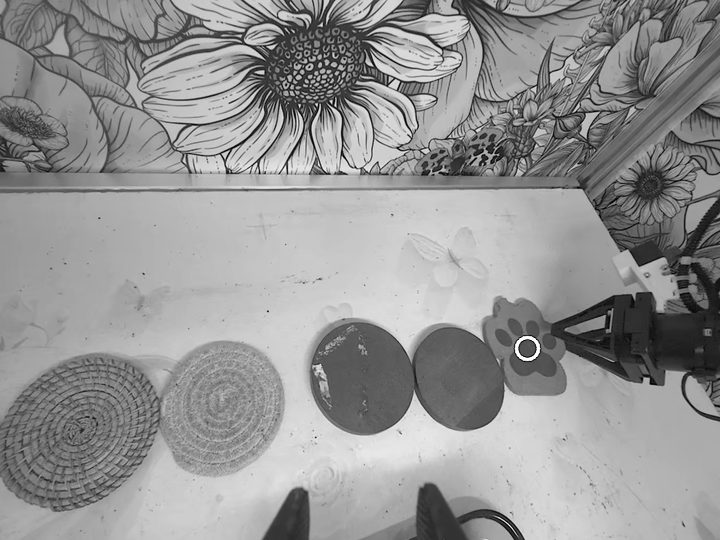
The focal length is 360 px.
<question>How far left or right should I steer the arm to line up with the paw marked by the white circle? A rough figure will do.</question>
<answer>The side-to-side move that centers the gripper on the paw marked by the white circle is 21 cm to the right.</answer>
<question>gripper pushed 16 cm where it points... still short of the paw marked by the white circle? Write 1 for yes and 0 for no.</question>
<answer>1</answer>
